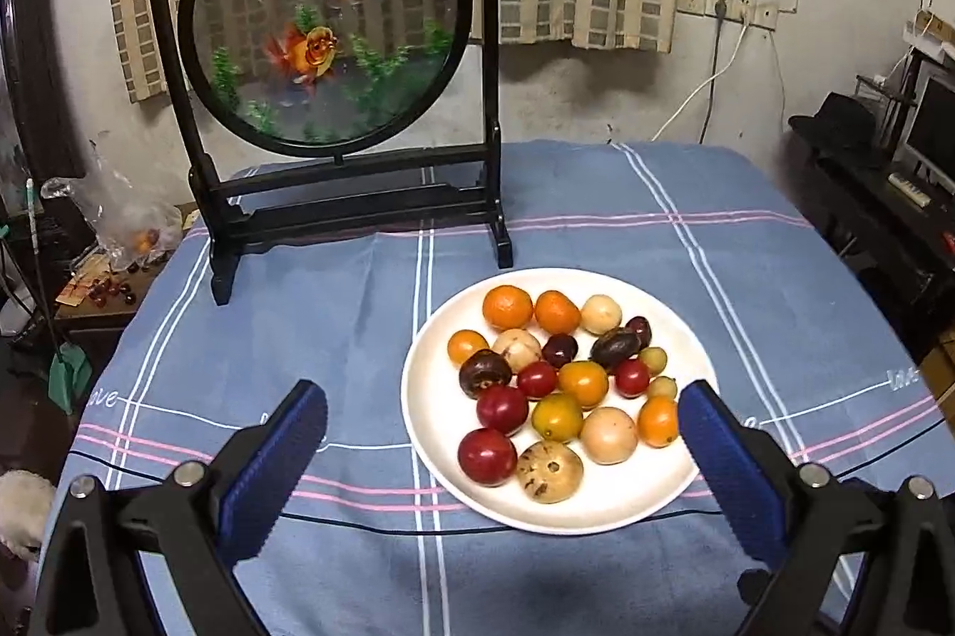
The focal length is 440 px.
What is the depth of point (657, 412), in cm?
29.8
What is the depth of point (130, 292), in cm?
79.9
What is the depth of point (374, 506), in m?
0.276
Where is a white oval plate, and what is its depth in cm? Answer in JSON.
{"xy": [617, 495], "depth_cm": 27.5}
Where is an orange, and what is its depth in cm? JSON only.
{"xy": [558, 315], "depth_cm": 37.4}
